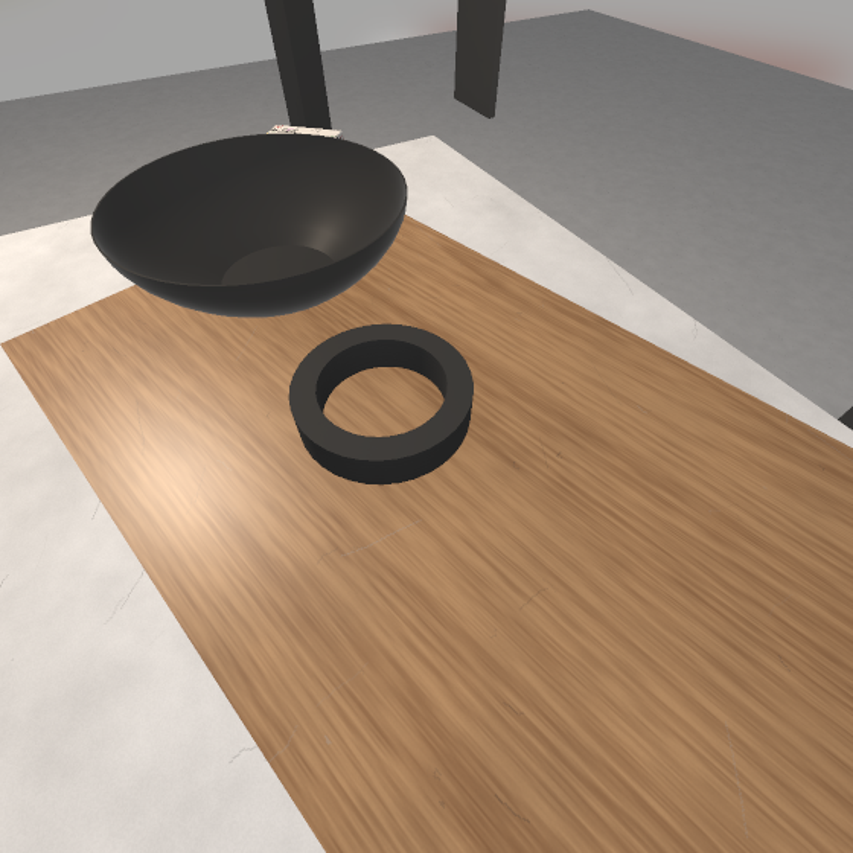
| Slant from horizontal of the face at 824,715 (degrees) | 0° |
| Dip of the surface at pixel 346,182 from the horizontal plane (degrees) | 53° |
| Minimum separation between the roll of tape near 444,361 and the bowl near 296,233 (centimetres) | 2.3 cm |
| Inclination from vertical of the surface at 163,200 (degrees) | 33° |
